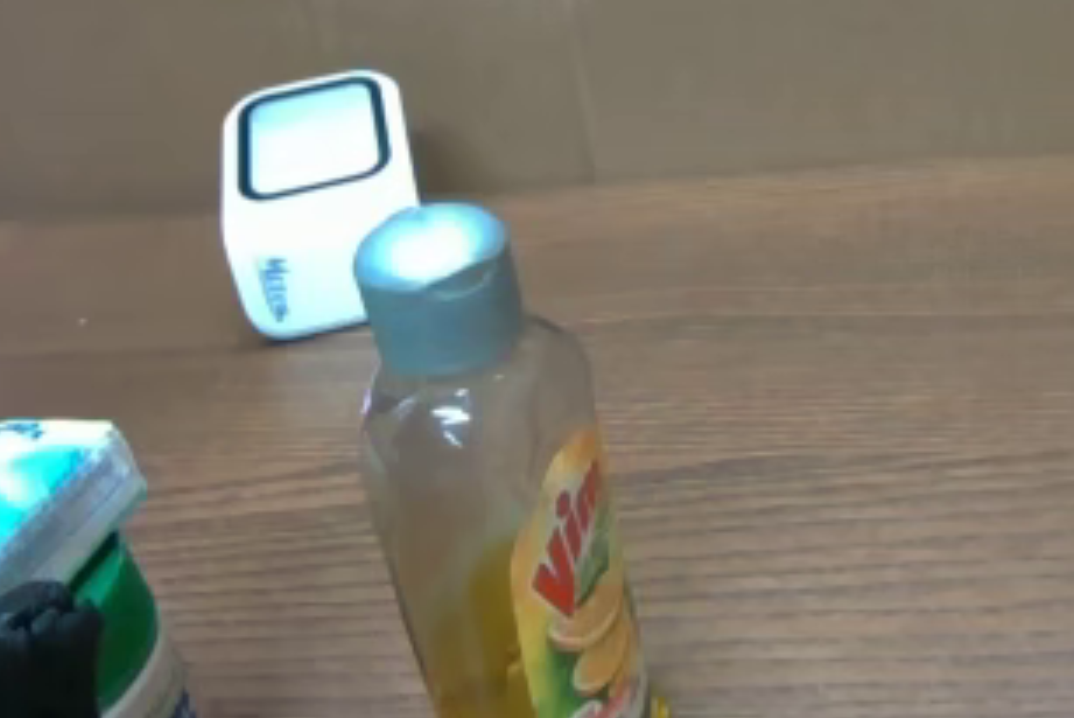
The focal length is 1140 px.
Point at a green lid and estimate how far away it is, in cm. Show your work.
Pixel: (113, 569)
Edges: (101, 543), (132, 679)
Span in pixels = √((132 - 101)² + (679 - 543)²) = 139 px
Real span ≈ 3.3 cm
Depth = focal length · real span / span in pixels = 1140 · 3.3 / 139 = 27.1 cm
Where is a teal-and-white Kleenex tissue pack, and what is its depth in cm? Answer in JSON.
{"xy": [1, 499], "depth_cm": 25.2}
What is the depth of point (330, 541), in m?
0.398
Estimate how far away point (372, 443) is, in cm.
23.2
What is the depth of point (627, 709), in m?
0.269
